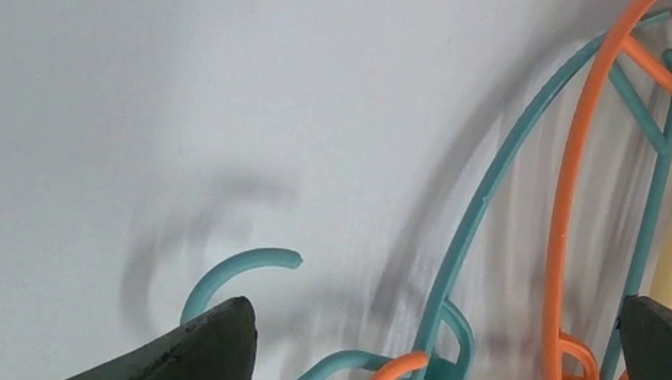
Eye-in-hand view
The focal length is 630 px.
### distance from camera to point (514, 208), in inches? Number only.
10.5

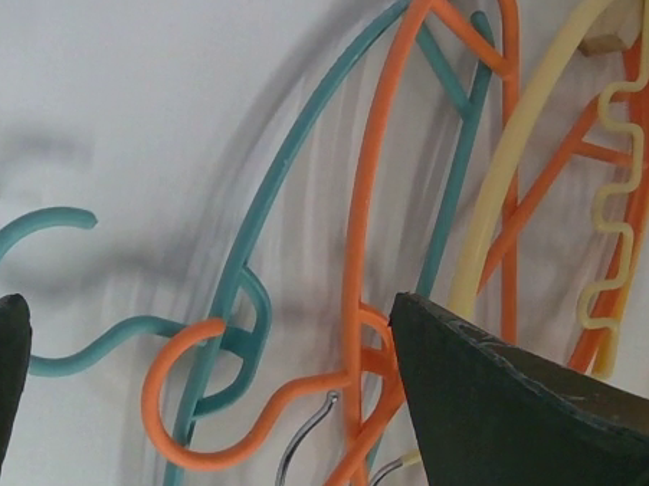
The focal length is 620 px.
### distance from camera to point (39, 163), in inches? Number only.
8.3

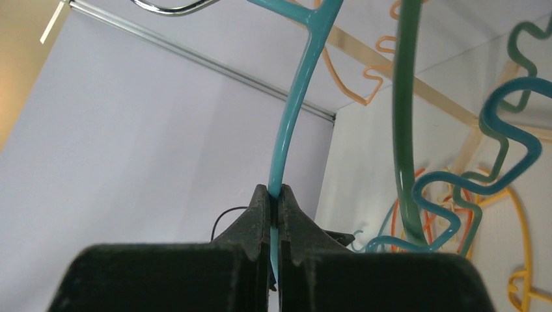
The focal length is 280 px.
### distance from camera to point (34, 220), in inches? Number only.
29.7

